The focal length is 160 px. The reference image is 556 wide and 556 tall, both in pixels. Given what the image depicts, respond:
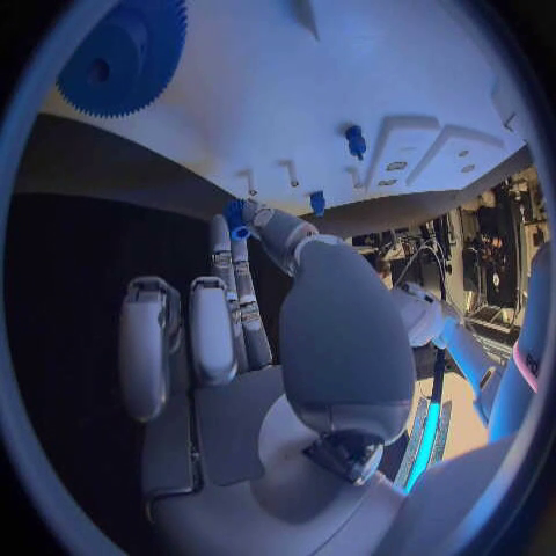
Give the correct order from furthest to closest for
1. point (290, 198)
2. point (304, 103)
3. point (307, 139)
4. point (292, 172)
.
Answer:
point (290, 198), point (292, 172), point (307, 139), point (304, 103)

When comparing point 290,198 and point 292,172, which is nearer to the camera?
point 292,172

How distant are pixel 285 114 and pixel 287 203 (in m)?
0.14

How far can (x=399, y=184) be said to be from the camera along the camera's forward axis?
161mm

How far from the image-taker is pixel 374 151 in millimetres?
111

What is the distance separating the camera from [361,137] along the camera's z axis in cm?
9.0

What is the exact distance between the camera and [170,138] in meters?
0.07

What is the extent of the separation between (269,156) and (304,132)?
0.116 feet

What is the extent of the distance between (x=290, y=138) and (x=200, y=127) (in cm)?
6.5

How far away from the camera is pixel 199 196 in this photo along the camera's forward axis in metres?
0.16

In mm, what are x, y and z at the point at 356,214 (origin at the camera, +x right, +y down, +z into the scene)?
(183, -111, 307)

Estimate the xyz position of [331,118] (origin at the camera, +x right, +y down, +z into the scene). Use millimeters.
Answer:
(41, -89, 84)

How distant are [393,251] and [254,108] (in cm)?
165.1

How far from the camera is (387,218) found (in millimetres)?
342

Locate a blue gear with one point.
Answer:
(123, 52)

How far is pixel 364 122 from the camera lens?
0.271 feet

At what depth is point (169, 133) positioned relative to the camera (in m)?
0.07

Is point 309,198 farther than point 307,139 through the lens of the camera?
Yes
